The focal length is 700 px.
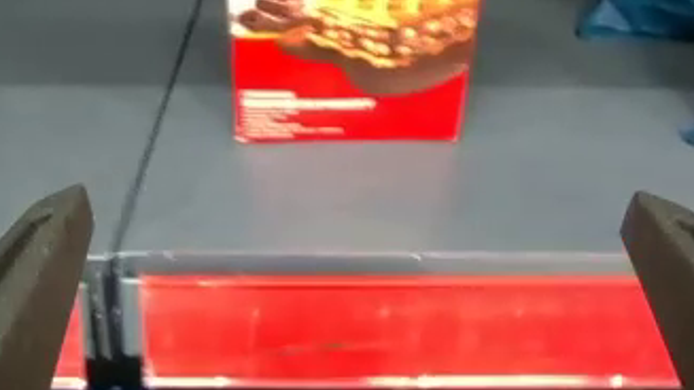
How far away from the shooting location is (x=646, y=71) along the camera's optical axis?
0.416m

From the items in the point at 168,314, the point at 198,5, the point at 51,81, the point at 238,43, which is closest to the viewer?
the point at 168,314

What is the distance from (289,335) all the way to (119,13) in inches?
11.19

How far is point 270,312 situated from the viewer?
0.255m

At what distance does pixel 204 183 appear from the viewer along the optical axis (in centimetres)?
29.5

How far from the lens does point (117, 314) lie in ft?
0.842

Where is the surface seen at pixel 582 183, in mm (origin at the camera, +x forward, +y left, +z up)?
(312, -103, 5)

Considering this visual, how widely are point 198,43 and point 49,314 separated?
0.335 m

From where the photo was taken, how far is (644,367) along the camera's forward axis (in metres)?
0.266

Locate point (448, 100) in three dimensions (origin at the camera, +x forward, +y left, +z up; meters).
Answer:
(0.334, -0.048, 0.044)

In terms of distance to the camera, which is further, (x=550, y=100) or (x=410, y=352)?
(x=550, y=100)

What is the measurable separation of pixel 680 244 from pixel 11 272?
10.3 cm

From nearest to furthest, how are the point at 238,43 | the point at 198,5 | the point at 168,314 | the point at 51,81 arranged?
the point at 168,314
the point at 238,43
the point at 51,81
the point at 198,5

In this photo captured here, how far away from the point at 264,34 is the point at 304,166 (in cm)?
6.0

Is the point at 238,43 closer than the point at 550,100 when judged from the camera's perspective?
Yes

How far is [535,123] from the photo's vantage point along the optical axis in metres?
0.358

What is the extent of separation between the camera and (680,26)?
17.55 inches

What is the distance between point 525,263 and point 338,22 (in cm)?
12.8

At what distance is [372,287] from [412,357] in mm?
32

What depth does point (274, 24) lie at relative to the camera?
0.971 feet

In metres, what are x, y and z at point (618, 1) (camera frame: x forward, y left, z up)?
(0.457, -0.172, 0.123)

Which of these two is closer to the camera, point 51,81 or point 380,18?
point 380,18

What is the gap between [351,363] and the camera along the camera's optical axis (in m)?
0.261
